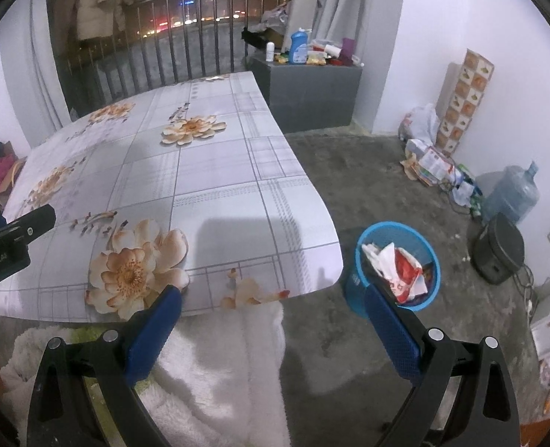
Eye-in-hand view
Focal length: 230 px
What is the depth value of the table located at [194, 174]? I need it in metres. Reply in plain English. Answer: The depth at the table located at [194, 174] is 0.276 metres.
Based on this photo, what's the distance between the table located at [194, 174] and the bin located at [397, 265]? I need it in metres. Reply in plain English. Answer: The distance from the table located at [194, 174] to the bin located at [397, 265] is 0.504 metres.
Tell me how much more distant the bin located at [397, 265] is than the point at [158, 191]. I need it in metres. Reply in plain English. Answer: The extra depth of the bin located at [397, 265] over the point at [158, 191] is 0.255 metres.
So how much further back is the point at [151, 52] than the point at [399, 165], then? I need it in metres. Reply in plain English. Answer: Measured from the camera, the point at [151, 52] sits behind the point at [399, 165] by 0.458 metres.
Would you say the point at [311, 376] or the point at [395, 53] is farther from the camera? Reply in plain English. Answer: Comparing the point at [395, 53] and the point at [311, 376], the more distant object is the point at [395, 53].
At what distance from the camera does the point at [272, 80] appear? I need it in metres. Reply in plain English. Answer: The point at [272, 80] has a depth from the camera of 0.900 metres.
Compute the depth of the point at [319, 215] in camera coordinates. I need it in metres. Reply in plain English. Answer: In camera coordinates, the point at [319, 215] has a depth of 0.233 metres.
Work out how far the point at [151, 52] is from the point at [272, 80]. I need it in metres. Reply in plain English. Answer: The actual distance between the point at [151, 52] and the point at [272, 80] is close to 1.718 metres.
